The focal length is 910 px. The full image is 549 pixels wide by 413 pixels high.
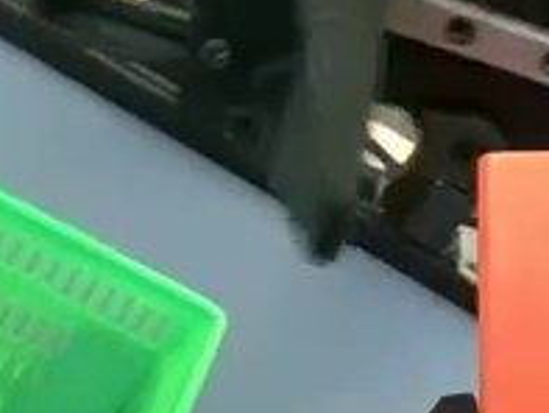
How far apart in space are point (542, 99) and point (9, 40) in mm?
391

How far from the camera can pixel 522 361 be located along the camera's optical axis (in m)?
0.09

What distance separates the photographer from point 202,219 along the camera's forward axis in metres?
0.50

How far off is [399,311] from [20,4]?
0.26 meters

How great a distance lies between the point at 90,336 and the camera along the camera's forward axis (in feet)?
1.16

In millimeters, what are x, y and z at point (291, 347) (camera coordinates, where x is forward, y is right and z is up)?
(449, 9, -68)

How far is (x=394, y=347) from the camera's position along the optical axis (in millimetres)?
490

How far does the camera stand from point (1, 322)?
0.35 meters

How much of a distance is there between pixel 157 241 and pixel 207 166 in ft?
0.28

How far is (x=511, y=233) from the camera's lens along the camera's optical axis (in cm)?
9.5

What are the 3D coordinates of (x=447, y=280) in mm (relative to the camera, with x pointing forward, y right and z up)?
(554, 106, -45)

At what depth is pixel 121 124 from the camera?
0.53m

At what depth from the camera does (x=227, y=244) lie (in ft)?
1.60

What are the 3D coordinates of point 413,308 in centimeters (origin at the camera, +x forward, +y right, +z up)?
(52.9, 8.2, -6.0)

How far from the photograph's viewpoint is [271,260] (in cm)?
49.7

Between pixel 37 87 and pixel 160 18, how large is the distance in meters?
0.34
